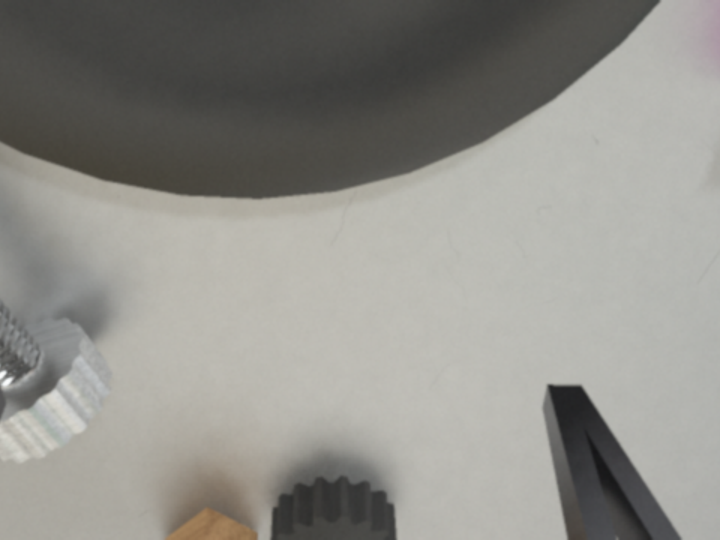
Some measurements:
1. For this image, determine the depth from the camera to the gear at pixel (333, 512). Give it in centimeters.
28.8 cm
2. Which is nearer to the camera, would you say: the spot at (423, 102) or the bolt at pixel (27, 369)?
the spot at (423, 102)
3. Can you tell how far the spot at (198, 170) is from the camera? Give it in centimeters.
20.0 cm
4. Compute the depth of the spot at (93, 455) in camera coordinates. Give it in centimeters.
28.5 cm
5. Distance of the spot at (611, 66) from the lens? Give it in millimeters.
204 mm
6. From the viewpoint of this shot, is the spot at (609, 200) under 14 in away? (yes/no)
yes
